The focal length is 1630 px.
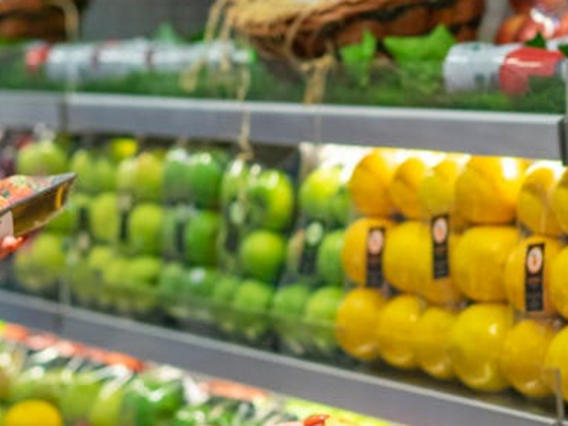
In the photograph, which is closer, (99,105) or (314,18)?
(314,18)

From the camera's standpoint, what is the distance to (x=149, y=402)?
293 centimetres

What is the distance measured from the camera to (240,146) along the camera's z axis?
10.1 feet

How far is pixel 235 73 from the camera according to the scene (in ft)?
9.36

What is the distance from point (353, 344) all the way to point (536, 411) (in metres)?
0.42

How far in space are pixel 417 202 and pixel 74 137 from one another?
1.19 m

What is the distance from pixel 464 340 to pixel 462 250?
0.15m

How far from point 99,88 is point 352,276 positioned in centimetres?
83

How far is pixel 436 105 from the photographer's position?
2.39 m

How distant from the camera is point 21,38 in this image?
3.82 metres

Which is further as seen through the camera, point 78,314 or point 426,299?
point 78,314

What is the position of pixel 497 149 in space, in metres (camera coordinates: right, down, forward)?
(0.29, -0.09, 2.24)

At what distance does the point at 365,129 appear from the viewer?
2507 mm

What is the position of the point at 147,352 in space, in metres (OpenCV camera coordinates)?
(-0.24, 0.25, 2.89)

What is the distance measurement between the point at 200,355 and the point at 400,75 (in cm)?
63

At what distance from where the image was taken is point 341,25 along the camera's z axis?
2.70 metres

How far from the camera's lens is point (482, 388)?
2.31 m

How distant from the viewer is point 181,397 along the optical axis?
297cm

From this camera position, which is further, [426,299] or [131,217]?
[131,217]

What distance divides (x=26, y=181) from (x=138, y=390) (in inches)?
38.7

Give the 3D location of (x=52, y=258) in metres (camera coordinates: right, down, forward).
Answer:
(-0.48, 0.09, 3.37)
